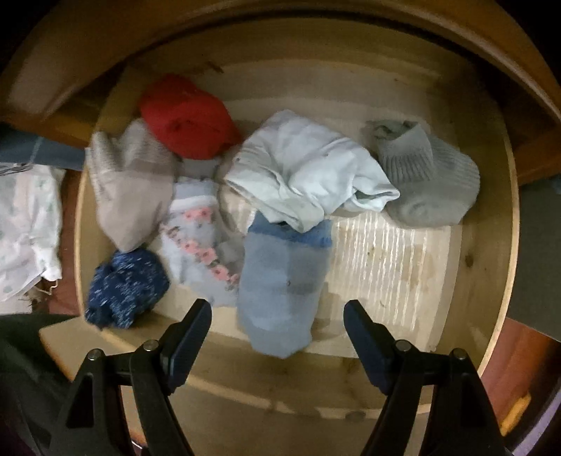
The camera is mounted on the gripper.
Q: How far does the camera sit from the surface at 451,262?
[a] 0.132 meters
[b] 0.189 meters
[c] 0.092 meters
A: a
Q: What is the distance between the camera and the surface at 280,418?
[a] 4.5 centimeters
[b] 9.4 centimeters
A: b
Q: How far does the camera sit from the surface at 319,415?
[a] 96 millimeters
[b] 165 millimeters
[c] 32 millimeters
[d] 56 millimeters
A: a
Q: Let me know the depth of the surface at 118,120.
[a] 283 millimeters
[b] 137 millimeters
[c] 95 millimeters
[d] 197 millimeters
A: b
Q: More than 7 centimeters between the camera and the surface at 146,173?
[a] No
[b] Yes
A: b
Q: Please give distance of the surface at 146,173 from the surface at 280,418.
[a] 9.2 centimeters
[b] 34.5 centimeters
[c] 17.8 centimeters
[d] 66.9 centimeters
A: c
